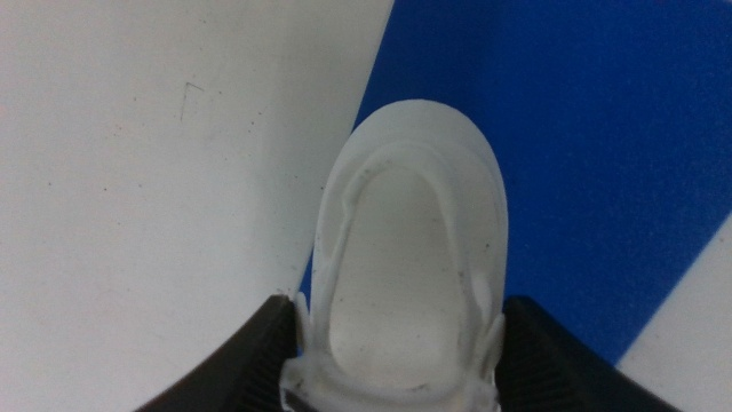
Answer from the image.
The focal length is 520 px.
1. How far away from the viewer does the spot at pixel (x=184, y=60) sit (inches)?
It's about 7 inches away.
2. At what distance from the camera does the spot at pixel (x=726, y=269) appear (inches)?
Close to 5 inches.
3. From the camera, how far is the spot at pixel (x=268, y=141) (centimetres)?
It's 17 centimetres away.
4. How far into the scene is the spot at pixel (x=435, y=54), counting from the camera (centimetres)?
14 centimetres from the camera.
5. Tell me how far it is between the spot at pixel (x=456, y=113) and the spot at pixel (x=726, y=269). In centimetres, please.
Approximately 8 centimetres.
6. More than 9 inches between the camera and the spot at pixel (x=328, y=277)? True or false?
False
